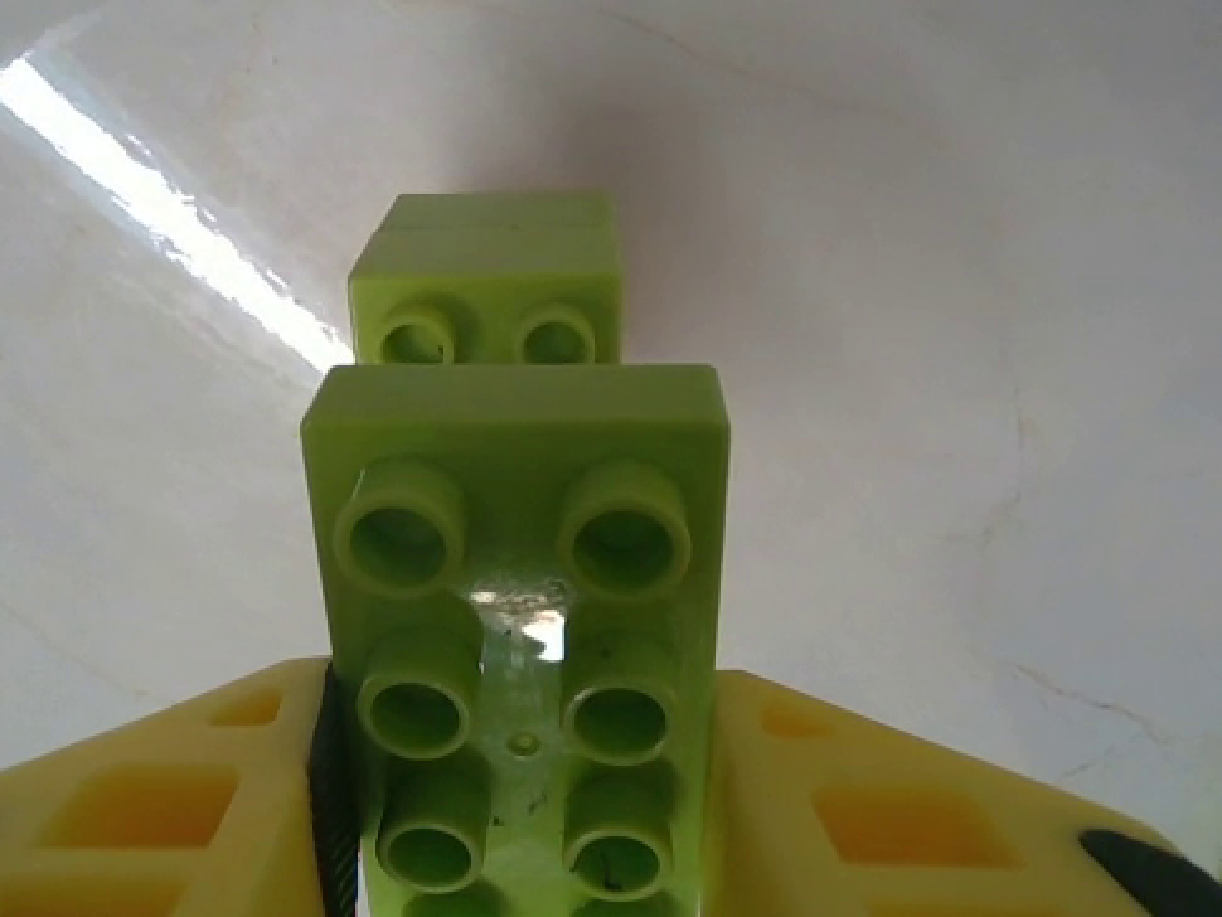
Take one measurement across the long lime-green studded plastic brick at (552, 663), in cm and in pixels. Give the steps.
Actual size ≈ 3.1 cm
Edges: (336, 663), (711, 663)
Apparent size = 711 − 336 = 375 px
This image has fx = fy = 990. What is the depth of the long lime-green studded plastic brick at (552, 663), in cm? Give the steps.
Depth = focal length × actual size / apparent size = 990 × 3.1 / 375 = 8.2 cm
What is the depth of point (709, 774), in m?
0.080
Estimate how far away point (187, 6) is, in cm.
17.6
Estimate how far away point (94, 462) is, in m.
0.217
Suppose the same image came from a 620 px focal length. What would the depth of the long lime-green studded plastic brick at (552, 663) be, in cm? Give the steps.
Depth = focal length × actual size / apparent size = 620 × 3.1 / 375 = 5.1 cm
